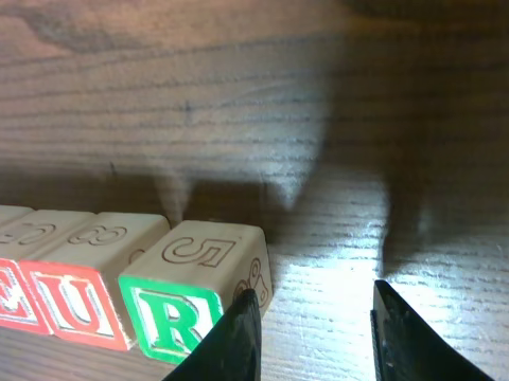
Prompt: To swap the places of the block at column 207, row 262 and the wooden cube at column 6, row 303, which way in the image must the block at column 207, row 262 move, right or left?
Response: Left

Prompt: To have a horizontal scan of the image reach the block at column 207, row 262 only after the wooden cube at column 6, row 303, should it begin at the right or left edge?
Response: Left

